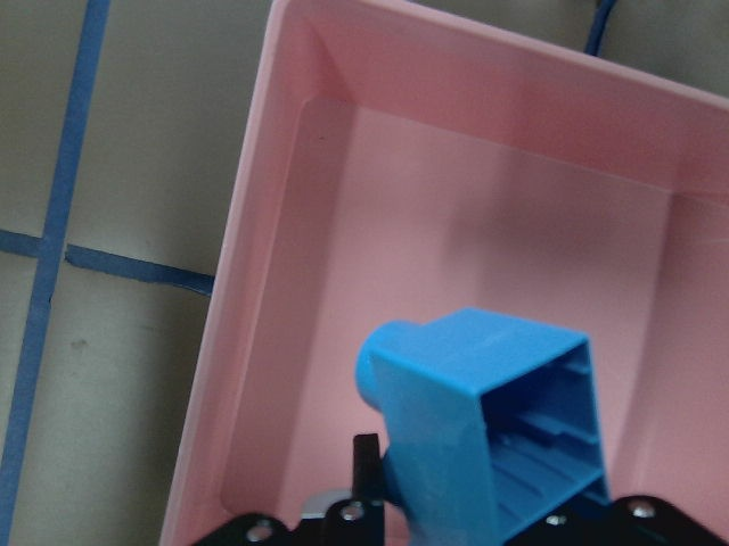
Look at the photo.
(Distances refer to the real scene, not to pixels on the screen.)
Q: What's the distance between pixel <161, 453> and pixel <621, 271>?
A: ~26.6 cm
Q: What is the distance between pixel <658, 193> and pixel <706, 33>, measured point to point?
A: ~9.3 cm
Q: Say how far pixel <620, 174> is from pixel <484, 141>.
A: ~7.7 cm
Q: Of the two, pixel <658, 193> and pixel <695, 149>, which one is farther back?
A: pixel <658, 193>
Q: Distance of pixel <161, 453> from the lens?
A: ~27.3 cm
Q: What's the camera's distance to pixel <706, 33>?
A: ~29.1 cm
